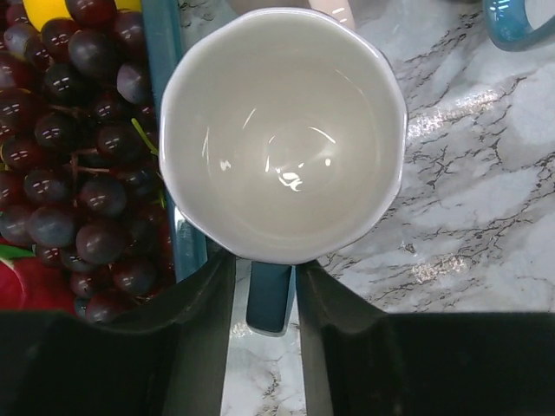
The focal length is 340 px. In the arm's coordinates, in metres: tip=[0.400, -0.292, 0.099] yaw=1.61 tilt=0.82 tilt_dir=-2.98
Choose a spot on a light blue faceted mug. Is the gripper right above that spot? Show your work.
Light blue faceted mug: pixel (521, 25)
Where the gripper would land: (265, 254)
Offset right in the picture ~ 0.122 m
Offset up in the picture ~ 0.110 m
Picture right, in the arm's axes = (cos(yaw), sin(yaw)) = (cos(1.61), sin(1.61)) = (-0.039, 0.999)
Picture up, in the arm's axes = (-sin(yaw), cos(yaw)) = (-0.999, -0.039)
Move = offset right * picture right + offset up * picture up = 0.122 * (-0.039, 0.999) + 0.110 * (-0.999, -0.039) = (-0.115, 0.118) m
New position = tip + move = (0.400, -0.292) + (-0.115, 0.118) = (0.285, -0.174) m
Length of the move = sqrt((-0.115)**2 + 0.118**2) = 0.165 m
Lined up (within 0.02 m)? 0.165 >= 0.02, so no
